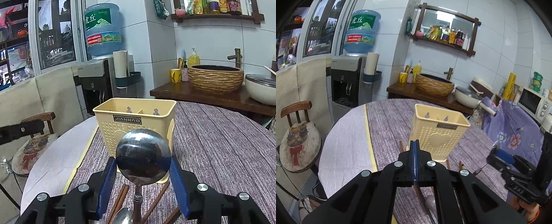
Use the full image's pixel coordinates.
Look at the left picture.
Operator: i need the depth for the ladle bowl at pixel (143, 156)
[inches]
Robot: 4.2in
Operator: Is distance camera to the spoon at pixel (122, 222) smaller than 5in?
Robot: no
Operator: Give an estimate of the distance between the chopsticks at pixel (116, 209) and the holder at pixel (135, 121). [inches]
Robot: 6.3in
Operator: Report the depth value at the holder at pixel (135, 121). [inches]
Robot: 9.1in
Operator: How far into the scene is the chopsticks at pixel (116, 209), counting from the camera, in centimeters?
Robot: 21.5cm
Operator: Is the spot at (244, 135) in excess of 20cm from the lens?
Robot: yes
